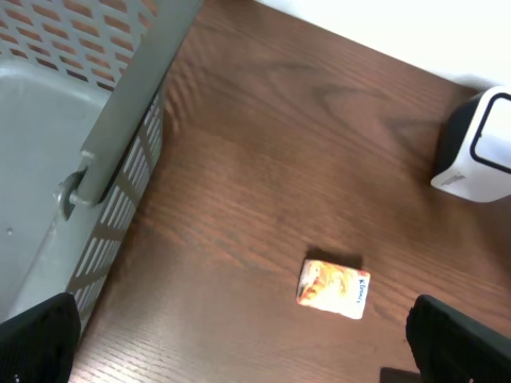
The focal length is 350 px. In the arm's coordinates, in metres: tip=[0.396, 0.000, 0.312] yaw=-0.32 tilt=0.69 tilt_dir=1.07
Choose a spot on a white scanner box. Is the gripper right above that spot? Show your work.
White scanner box: pixel (497, 126)
Going straight down, the gripper lands at: (200, 280)
Error right in the image ≈ 0.338 m
Error up in the image ≈ 0.179 m
Image right, in the arm's axes = (cos(yaw), sin(yaw)) = (cos(-0.32), sin(-0.32)) = (0.949, -0.315)
Image up, in the arm's axes = (-sin(yaw), cos(yaw)) = (0.315, 0.949)
Move = error right × image right + error up × image up = 0.338 × (0.949, -0.315) + 0.179 × (0.315, 0.949) = (0.377, 0.063) m
Target = tip + move = (0.396, 0.000) + (0.377, 0.063) = (0.773, 0.063) m
Length of the move = √(0.377² + 0.063²) = 0.382 m
Lined up (within 0.02 m)? 0.382 ≥ 0.02, so no
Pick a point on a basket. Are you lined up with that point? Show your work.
Basket: pixel (31, 75)
Going straight down, the gripper lands at: (200, 280)
Error right in the image ≈ -0.209 m
Error up in the image ≈ 0.236 m
Image right, in the arm's axes = (cos(yaw), sin(yaw)) = (cos(-0.32), sin(-0.32)) = (0.949, -0.315)
Image up, in the arm's axes = (-sin(yaw), cos(yaw)) = (0.315, 0.949)
Move = error right × image right + error up × image up = -0.209 × (0.949, -0.315) + 0.236 × (0.315, 0.949) = (-0.124, 0.290) m
Target = tip + move = (0.396, 0.000) + (-0.124, 0.290) = (0.272, 0.290) m
Length of the move = √((-0.124)² + 0.290²) = 0.315 m
Lined up (within 0.02 m)? 0.315 ≥ 0.02, so no
